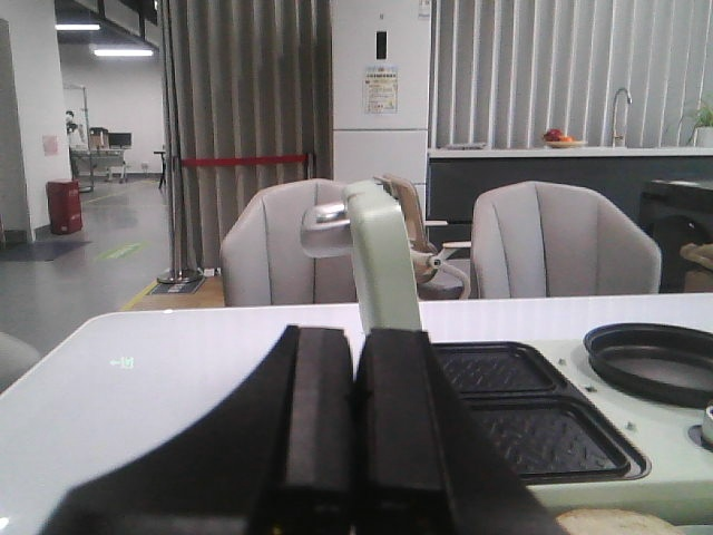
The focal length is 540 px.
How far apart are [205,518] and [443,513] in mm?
30

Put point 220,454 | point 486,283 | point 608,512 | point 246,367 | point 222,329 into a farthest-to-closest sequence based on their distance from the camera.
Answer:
point 486,283
point 222,329
point 246,367
point 608,512
point 220,454

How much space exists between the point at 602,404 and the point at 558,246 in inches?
43.35

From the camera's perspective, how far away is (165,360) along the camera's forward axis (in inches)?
28.05

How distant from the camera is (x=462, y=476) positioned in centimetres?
7.4

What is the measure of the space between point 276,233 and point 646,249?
3.141ft

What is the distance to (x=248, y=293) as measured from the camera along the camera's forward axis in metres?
1.405

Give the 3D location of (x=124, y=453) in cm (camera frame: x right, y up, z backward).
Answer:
(-21.4, -19.3, -50.6)

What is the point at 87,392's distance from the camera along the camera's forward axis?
0.626m

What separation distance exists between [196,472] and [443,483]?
3.2cm

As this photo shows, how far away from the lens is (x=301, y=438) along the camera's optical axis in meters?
0.081

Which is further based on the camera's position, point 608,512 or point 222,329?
point 222,329

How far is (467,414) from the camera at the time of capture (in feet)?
0.288

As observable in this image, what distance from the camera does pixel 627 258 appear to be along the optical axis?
1.436 m

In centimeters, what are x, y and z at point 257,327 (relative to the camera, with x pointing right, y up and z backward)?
(-15.2, -12.9, -83.4)

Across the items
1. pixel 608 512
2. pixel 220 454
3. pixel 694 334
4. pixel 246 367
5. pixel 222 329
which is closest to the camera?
pixel 220 454

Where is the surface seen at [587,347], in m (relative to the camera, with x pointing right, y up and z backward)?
(0.229, -0.104, -0.547)

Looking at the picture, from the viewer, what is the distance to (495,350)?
1.959 ft

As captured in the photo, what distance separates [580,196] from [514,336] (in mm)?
869

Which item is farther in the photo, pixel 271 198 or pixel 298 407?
pixel 271 198

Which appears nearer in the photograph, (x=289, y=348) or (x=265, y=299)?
(x=289, y=348)

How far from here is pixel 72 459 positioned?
49.5 cm

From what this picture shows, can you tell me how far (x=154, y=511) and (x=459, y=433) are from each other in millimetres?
44
